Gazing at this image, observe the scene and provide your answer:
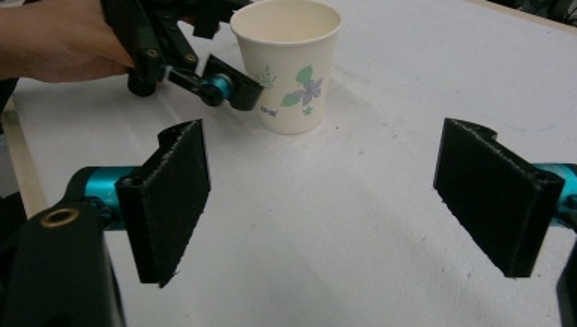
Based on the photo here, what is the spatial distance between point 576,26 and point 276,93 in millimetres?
2020

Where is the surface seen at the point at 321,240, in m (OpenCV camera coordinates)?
(0.019, 0.045, 0.192)

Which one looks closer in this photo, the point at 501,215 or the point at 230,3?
the point at 501,215

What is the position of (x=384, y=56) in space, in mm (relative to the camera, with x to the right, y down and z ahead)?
(98, -110, 328)

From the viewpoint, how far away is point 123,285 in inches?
7.06

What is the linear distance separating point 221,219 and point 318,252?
0.064 meters

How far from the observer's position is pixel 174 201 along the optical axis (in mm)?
85

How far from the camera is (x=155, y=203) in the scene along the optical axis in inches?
2.97

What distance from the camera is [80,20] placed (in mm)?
218

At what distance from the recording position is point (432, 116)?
262 mm

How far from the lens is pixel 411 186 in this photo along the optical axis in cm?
21.5

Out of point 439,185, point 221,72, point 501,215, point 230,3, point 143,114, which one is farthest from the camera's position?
point 143,114

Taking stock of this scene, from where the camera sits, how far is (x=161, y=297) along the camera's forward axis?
17.4 cm

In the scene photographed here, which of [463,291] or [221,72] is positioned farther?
[221,72]

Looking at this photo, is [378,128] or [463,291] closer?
[463,291]

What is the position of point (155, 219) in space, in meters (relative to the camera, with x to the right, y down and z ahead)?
(-0.030, 0.013, 0.075)

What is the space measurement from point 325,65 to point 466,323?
0.168 m

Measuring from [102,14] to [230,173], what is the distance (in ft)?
0.451

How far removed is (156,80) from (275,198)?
103 millimetres

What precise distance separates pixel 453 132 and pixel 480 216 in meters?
0.025

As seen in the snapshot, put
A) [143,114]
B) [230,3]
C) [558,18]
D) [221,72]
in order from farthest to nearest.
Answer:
1. [558,18]
2. [143,114]
3. [230,3]
4. [221,72]

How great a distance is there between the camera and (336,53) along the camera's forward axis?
335 mm

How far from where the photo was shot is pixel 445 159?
0.324 ft
